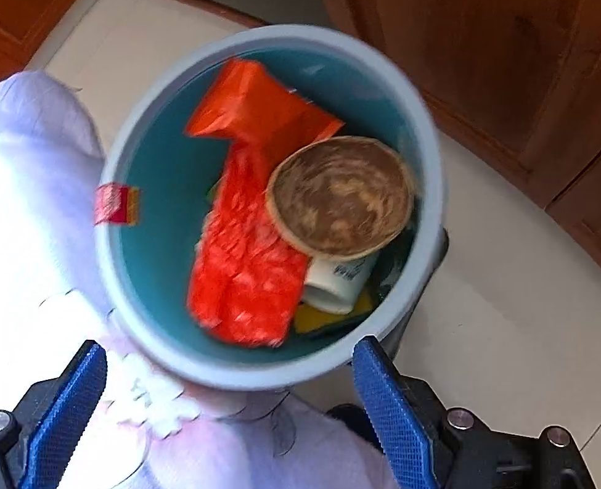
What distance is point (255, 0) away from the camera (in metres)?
0.55

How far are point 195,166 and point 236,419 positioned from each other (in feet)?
0.69

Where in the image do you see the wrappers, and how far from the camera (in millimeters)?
(248, 243), 273 millimeters

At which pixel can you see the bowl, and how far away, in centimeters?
[341,197], 28.8 centimeters

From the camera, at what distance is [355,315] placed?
11.89 inches

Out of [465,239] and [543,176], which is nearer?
[543,176]

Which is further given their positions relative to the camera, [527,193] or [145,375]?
[527,193]

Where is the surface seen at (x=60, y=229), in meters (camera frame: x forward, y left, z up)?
(0.237, 0.174, 0.011)

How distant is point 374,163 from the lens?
0.28 m

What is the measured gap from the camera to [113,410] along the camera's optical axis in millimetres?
168

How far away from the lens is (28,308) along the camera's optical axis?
18.2cm

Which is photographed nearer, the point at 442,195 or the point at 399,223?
the point at 442,195

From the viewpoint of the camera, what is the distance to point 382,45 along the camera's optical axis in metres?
0.44

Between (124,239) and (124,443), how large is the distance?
0.15 metres

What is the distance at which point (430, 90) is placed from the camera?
1.508 ft

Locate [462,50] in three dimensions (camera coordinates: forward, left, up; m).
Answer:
(0.322, -0.171, 0.191)

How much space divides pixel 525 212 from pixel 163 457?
576 millimetres

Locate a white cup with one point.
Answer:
[338, 280]

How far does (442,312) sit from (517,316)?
0.405ft

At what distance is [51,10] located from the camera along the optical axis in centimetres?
90.1
